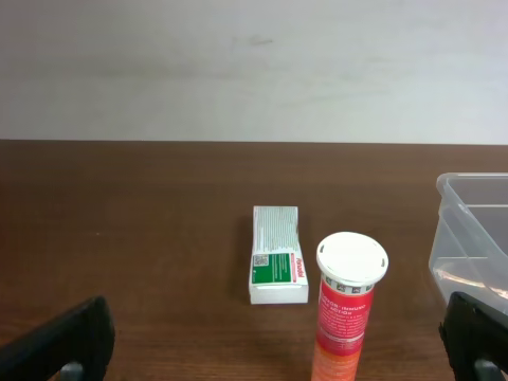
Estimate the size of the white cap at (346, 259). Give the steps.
Real span ≈ 3.3 cm
Opposite edges: (318, 259), (387, 259)
Apparent span = 387 − 318 = 69 px
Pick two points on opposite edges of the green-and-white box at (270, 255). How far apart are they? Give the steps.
Real span ≈ 4.5 cm
Opposite edges: (252, 255), (301, 255)
Apparent span = 301 − 252 = 49 px
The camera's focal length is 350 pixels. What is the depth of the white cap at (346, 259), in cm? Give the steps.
Distance = focal length × real span ÷ apparent span = 350 × 3.3 ÷ 69 = 16.7 cm
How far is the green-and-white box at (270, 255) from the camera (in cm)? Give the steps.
Distance = focal length × real span ÷ apparent span = 350 × 4.5 ÷ 49 = 32.1 cm
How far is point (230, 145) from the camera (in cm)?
61.0
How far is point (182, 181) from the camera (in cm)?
49.6
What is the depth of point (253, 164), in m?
0.545
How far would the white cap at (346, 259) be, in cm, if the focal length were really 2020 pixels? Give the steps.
Distance = focal length × real span ÷ apparent span = 2020 × 3.3 ÷ 69 = 96.6 cm
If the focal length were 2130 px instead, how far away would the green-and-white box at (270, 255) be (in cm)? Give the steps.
Distance = focal length × real span ÷ apparent span = 2130 × 4.5 ÷ 49 = 195.6 cm
